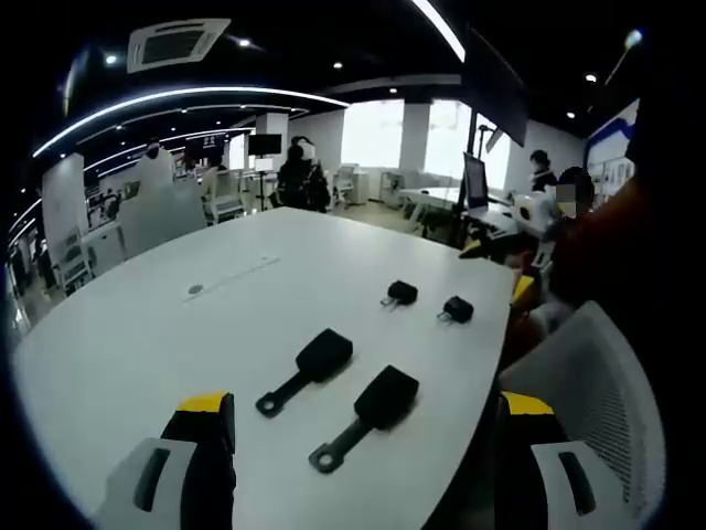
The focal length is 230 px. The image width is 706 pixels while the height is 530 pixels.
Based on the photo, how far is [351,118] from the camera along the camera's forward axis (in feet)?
14.003

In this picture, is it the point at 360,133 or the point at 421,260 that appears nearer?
the point at 421,260

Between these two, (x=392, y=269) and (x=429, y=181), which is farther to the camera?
(x=429, y=181)

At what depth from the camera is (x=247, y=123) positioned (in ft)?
15.650

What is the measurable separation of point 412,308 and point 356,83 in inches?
194.85

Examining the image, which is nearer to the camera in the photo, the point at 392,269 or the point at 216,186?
the point at 392,269

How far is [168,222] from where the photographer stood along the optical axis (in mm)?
769

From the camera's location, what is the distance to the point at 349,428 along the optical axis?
22.7cm

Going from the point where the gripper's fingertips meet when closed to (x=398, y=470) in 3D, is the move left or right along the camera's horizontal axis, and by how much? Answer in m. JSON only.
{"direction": "right", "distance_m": 0.034}

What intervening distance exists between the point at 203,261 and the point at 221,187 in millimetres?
2322

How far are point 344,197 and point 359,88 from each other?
236.8 cm

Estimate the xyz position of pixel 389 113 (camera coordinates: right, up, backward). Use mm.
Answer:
(522, 3350, -3761)

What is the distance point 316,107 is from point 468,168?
224.59 inches

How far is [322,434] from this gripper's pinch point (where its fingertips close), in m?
0.166

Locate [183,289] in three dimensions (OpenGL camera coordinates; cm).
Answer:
(-44.2, -2.1, -44.8)

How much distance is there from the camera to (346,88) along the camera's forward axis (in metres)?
3.580

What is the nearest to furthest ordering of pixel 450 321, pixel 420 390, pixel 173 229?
pixel 420 390 → pixel 450 321 → pixel 173 229

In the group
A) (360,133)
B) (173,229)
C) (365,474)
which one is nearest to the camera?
(365,474)

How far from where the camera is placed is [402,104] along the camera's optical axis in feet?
11.630

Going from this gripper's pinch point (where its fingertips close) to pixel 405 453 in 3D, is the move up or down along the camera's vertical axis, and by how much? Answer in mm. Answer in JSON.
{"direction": "down", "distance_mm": 132}

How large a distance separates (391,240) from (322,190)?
2361 millimetres

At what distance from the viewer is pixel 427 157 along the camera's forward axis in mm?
3728

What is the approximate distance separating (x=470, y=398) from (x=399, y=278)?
1.081 ft

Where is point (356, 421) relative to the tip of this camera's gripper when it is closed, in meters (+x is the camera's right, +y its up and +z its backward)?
(-0.012, -0.104, -0.121)

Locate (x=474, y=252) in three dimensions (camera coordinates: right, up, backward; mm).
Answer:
(170, 44, -326)

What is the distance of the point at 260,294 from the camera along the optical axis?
17.97 inches

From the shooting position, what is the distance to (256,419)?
8.92 inches
